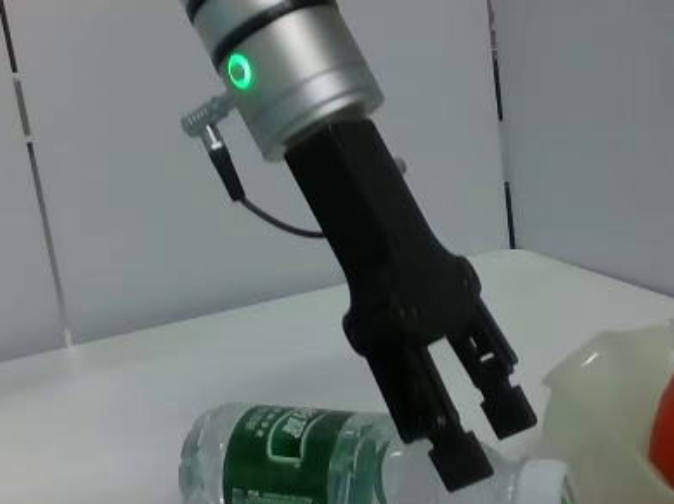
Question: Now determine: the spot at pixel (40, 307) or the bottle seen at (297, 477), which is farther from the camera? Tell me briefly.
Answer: Farther: the spot at pixel (40, 307)

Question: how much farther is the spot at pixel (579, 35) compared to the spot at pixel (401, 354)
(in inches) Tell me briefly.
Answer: I'd say 17.1 inches.

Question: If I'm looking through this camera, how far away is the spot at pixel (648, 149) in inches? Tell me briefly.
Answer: 30.0 inches.

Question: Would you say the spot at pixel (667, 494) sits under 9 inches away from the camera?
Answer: no

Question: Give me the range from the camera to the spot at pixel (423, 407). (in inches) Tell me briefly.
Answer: That's 14.7 inches.

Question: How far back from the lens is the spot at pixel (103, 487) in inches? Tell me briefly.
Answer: It's 22.6 inches away.

